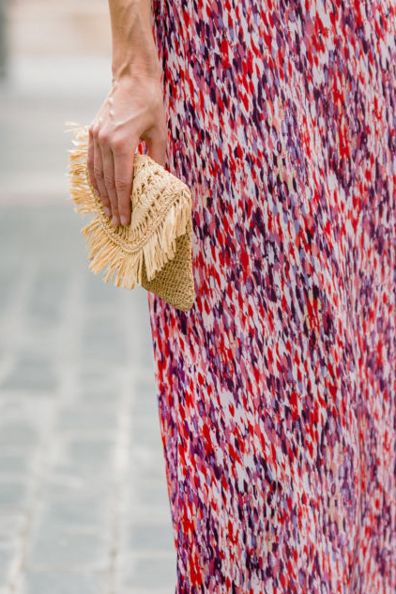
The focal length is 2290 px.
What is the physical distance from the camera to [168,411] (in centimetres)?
347

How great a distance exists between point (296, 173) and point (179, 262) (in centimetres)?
24

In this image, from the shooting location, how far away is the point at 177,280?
328cm

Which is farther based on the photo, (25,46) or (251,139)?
(25,46)

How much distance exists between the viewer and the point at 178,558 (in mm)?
3515

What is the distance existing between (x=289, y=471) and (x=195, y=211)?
416 mm

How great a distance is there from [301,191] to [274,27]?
24cm

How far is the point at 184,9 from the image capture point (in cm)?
333

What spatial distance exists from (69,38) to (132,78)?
32.8m

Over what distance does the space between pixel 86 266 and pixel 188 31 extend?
8.25 m

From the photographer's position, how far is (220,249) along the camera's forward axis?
3386 millimetres

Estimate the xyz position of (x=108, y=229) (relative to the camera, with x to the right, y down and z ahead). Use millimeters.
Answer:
(-135, -102, 3441)

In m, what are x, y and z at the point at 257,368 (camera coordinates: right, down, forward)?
(0.09, 0.11, 3.41)

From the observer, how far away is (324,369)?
3.43m

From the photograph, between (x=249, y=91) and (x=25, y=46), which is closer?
(x=249, y=91)

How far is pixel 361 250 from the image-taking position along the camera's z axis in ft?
11.6

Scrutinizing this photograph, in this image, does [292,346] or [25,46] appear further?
[25,46]

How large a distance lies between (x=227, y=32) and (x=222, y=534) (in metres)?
0.75

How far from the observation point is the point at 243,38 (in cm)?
333

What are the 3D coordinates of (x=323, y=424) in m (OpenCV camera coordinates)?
(0.19, 0.19, 3.45)

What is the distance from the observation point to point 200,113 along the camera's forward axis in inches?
132
